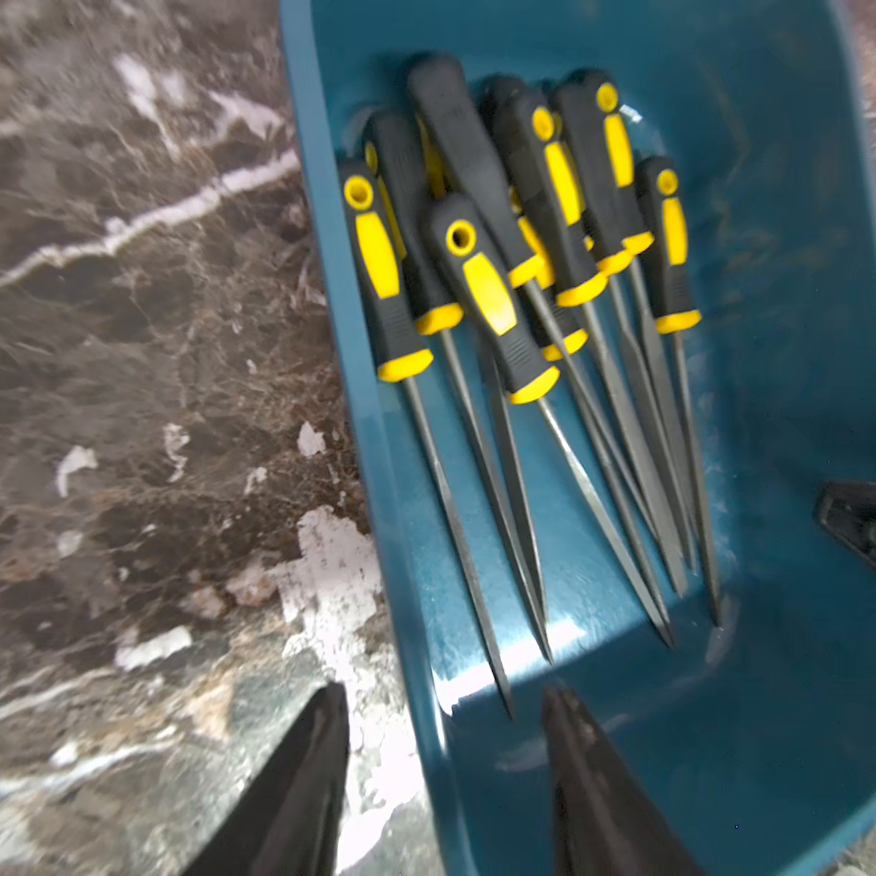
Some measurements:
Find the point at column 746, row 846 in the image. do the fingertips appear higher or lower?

Higher

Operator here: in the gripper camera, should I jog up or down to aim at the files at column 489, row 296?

Up

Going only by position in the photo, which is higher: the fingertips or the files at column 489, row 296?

The files at column 489, row 296

